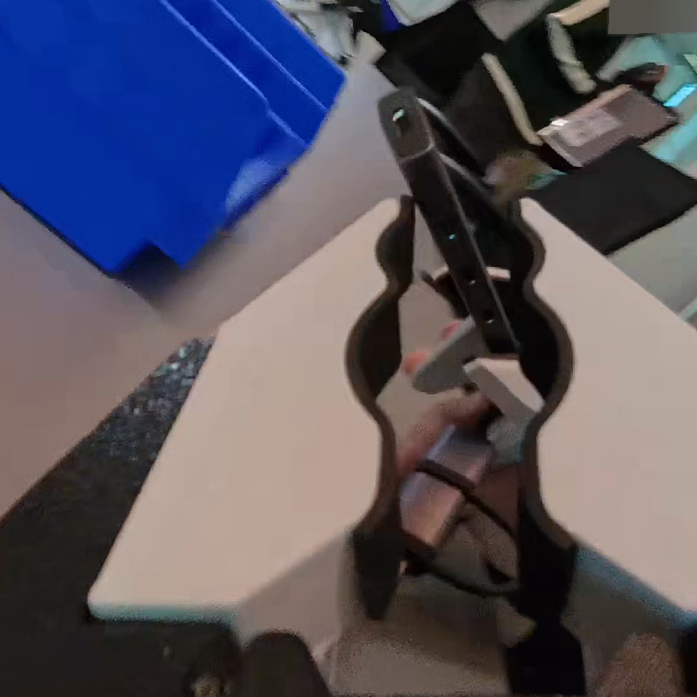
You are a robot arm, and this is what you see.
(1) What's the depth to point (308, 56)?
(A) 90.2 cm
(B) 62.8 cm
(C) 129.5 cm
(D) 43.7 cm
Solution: D
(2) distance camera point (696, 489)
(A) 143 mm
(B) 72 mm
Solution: B
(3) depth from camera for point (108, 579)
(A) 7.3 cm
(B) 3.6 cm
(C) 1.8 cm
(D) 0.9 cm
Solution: A
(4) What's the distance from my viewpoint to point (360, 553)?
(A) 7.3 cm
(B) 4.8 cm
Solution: A
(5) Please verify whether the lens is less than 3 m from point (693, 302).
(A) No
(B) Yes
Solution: A
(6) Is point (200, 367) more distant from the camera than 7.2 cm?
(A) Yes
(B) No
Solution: A
